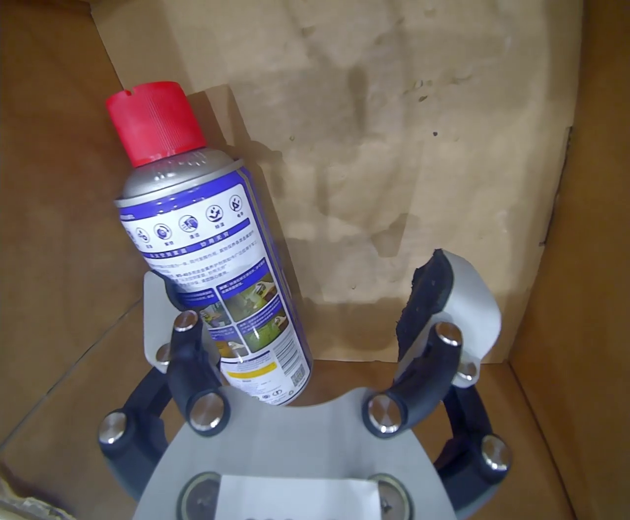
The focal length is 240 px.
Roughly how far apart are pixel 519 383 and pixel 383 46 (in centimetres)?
24.1

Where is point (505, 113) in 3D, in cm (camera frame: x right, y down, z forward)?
(8.7, -6.1, 9.7)

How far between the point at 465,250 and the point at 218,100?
6.36 inches

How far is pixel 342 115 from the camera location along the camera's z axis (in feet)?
0.363

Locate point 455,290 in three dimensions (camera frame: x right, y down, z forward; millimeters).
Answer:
(49, 14, 78)

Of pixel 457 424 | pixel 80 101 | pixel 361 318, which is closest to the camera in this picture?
pixel 457 424

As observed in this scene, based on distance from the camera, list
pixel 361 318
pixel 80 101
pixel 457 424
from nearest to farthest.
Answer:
pixel 457 424
pixel 80 101
pixel 361 318

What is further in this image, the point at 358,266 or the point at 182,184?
the point at 358,266

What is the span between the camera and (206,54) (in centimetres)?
10.5

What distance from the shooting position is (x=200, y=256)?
0.315 ft

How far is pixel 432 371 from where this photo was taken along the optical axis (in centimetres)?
6.5

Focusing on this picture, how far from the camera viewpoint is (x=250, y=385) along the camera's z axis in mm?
135

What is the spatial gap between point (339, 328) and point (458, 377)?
0.125 m

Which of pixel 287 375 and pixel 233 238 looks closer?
pixel 233 238

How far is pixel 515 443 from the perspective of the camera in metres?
0.137

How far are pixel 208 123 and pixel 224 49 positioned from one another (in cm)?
3.6

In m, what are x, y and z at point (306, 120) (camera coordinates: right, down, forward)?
(-0.002, -0.065, 0.114)

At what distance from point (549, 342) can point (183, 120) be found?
0.765 feet

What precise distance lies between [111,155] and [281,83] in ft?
0.306

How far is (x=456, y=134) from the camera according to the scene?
0.106 m

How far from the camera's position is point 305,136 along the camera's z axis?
0.118 m

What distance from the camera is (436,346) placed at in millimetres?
70

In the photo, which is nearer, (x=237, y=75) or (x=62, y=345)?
(x=62, y=345)
